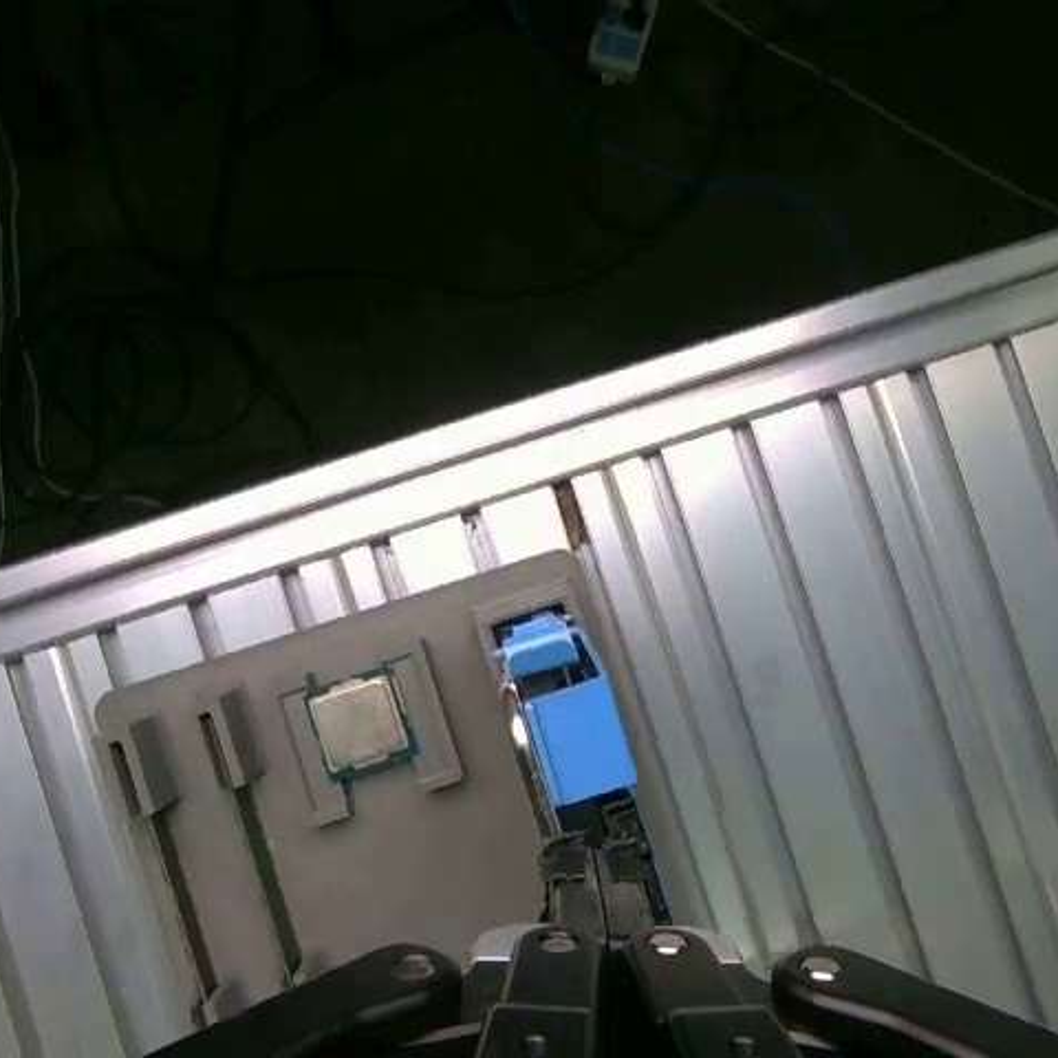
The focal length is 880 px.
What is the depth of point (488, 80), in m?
1.204
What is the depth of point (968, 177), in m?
1.222
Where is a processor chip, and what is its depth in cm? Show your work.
Position in the image: (358, 717)
Opposite edges: (346, 681), (372, 765)
Size in pixels = sqrt((372 - 346)^2 + (765 - 681)^2) = 88 px
Physical size: about 3.5 cm
Depth = focal length * physical size / size in pixels = 880 * 3.5 / 88 = 35.0 cm
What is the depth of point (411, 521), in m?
0.365
